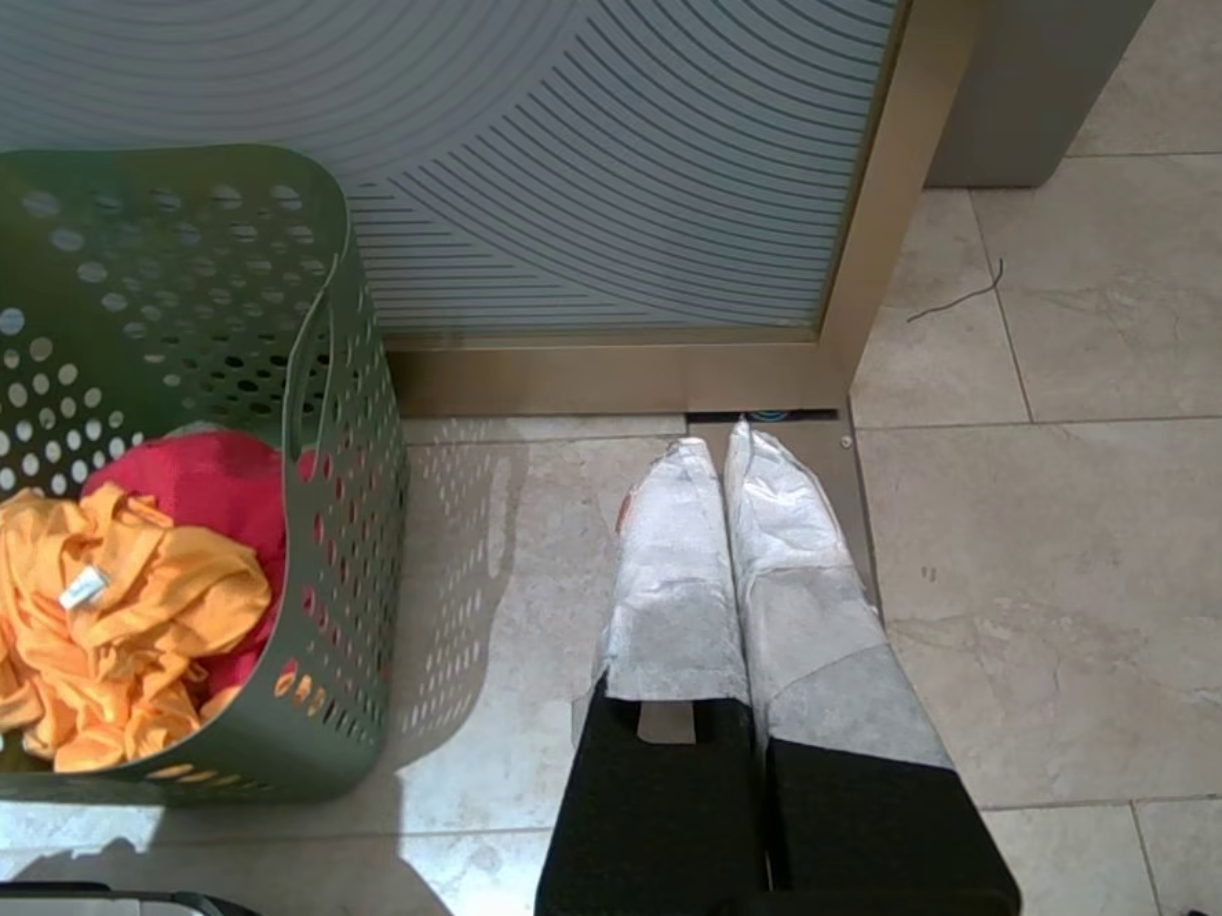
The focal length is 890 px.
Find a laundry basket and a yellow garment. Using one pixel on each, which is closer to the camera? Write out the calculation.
Laundry basket: pixel (95, 298), depth ≈ 63.8 cm
Yellow garment: pixel (76, 677), depth ≈ 55.9 cm
Compare the depths: 55.9 < 63.8
Closer: yellow garment
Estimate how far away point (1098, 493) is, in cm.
76.2
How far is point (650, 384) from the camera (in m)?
0.773
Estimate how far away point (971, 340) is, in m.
0.835
